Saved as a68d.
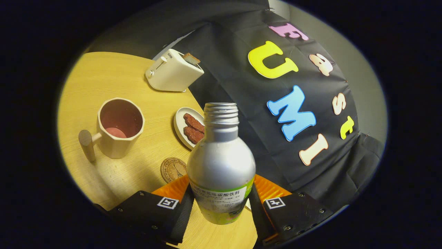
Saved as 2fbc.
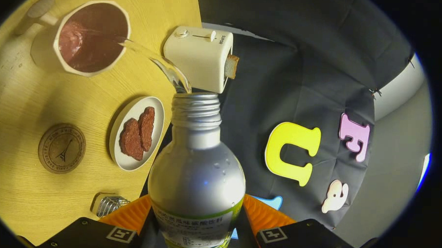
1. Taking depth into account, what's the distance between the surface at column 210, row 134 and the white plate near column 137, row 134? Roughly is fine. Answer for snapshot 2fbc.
Straight line: 32 cm.
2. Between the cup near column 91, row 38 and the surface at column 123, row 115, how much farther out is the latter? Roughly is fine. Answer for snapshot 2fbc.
Estimated 16 cm.
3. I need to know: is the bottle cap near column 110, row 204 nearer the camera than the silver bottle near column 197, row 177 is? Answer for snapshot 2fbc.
No
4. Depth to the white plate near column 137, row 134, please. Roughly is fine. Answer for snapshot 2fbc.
34 cm or so.
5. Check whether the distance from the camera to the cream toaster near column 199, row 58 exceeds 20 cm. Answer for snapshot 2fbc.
Yes
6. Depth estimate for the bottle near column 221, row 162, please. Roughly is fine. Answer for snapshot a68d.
Its depth is about 8 cm.
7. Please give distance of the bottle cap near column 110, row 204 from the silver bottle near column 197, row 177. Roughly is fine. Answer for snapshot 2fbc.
Straight line: 33 cm.
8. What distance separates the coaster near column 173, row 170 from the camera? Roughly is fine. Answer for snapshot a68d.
Close to 25 cm.
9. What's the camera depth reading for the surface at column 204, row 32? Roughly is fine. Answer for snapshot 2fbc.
32 cm.
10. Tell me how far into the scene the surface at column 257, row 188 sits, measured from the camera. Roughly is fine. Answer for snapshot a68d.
About 10 cm.
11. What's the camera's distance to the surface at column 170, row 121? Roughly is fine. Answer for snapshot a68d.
Estimated at 35 cm.
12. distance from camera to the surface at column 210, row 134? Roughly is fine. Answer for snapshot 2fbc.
I'd estimate 9 cm.
